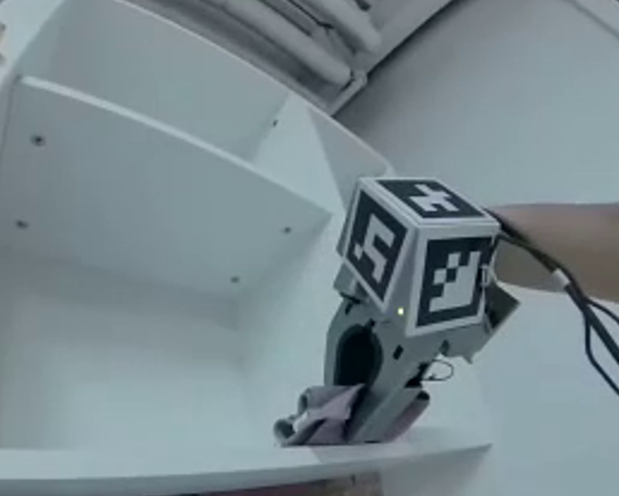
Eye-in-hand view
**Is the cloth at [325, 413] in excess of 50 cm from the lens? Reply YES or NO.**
NO

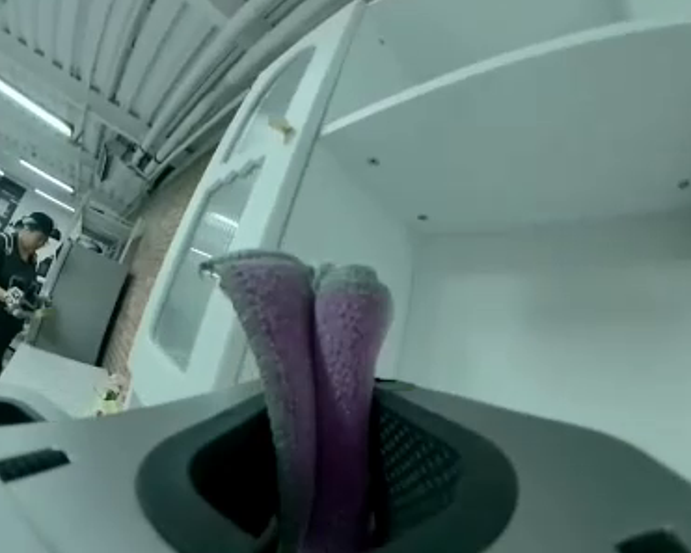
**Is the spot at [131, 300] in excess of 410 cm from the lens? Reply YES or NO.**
NO

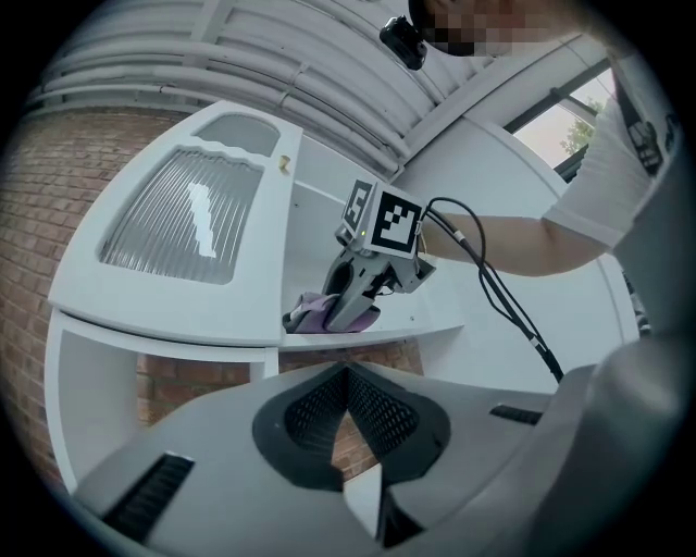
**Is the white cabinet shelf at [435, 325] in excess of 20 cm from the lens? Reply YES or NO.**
YES

